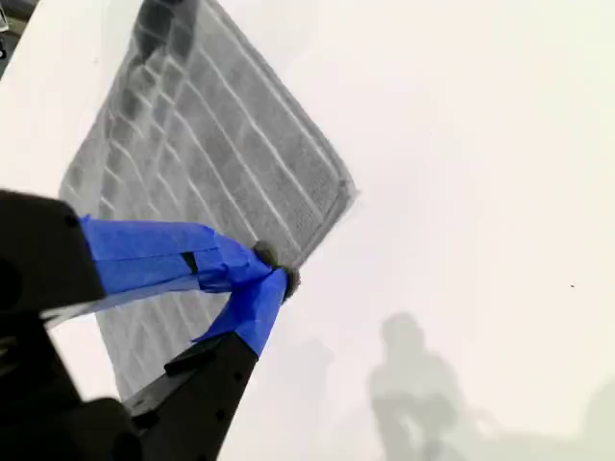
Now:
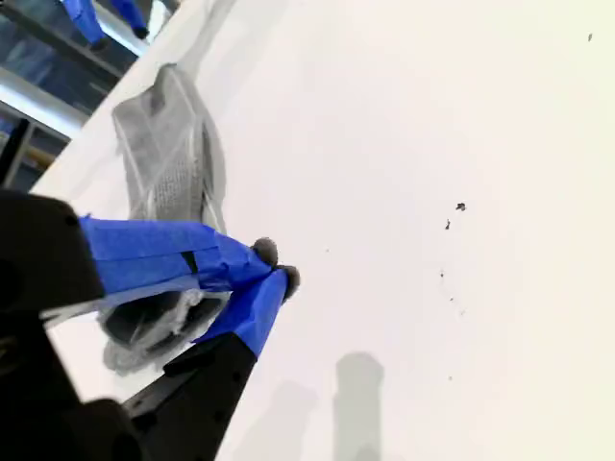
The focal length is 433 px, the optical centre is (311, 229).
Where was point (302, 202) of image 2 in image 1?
[495, 195]
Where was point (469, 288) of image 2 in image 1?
out of view
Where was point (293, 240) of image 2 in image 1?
[495, 252]
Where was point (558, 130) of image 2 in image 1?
out of view
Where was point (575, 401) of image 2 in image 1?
out of view
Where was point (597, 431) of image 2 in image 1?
out of view
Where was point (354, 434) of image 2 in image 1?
out of view
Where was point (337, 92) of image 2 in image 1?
[525, 18]
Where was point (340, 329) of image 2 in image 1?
[593, 379]
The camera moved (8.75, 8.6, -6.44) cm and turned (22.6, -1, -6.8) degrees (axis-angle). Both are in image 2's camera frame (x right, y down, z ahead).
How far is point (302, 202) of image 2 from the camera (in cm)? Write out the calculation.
Same point in image 1: (495, 195)
Lens distortion: small
With the camera's turn undone = (495, 195) rotated by (-22.6, 1, 6.8) degrees = (508, 396)
Parallax in x = 508 − 302 = 206 px
Pixels from centre = 508 − 311 = 197 px
Depth = (focal length × move right − pixels from centre × move ahead) / parallax = (433 × 8.75 − 197 × (-6.44)) / 206 = (3788.75 − (-1268.68)) / 206 = 5057.43 / 206 = 24.6 cm
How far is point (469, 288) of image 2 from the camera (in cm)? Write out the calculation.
Same point in image 1: out of view, so can't triangulate
Depth ≈ 16.7 cm
